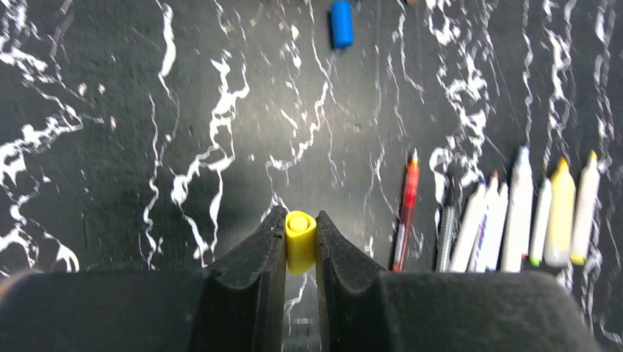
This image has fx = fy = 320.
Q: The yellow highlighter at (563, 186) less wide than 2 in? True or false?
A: True
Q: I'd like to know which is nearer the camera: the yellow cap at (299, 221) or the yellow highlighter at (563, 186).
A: yellow cap
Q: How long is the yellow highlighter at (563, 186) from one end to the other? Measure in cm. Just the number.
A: 10.4
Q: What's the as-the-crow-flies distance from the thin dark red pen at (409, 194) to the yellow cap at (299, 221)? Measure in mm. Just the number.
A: 168
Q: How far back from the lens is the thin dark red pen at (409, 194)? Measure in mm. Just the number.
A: 268
